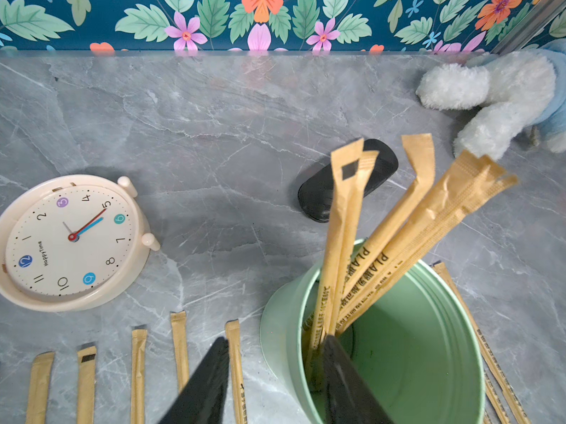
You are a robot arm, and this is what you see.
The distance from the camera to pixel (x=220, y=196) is 30.1 cm.
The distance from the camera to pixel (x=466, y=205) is 10.4 cm.
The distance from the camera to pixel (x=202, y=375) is 7.2 cm.
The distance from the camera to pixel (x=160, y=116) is 33.0 cm.
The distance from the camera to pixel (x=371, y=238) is 12.2 cm.
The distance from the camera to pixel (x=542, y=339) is 31.5 cm.
